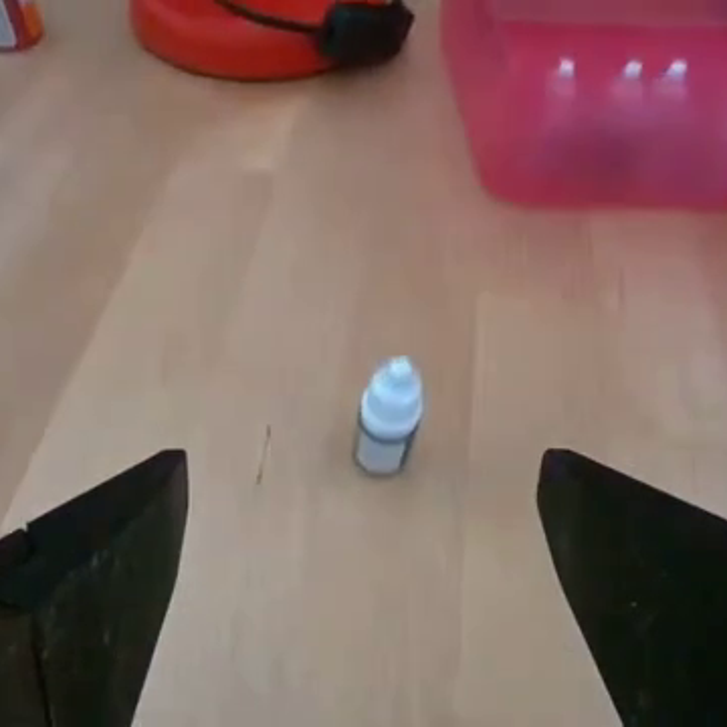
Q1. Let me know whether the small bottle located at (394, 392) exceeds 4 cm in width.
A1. No.

